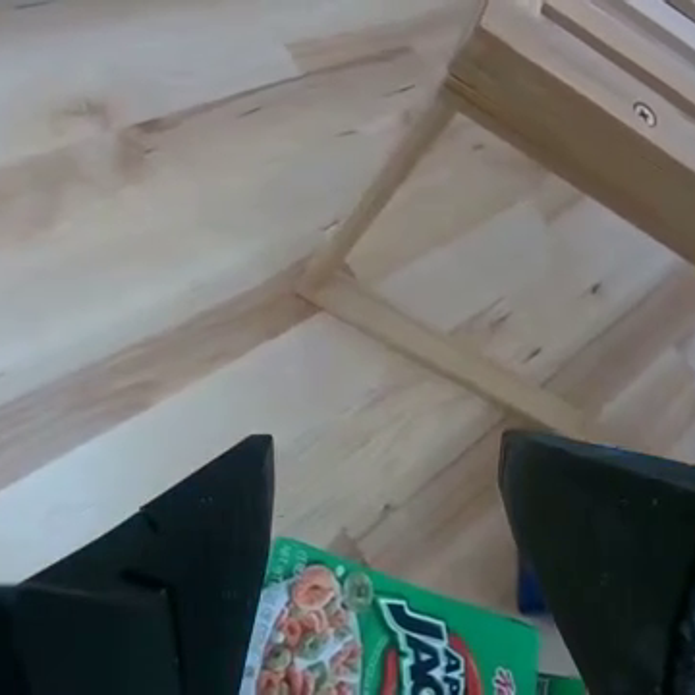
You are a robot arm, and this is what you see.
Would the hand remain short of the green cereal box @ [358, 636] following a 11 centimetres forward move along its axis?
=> No.
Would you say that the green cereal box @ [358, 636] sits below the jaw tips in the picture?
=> Yes.
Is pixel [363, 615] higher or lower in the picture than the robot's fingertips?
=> Lower.
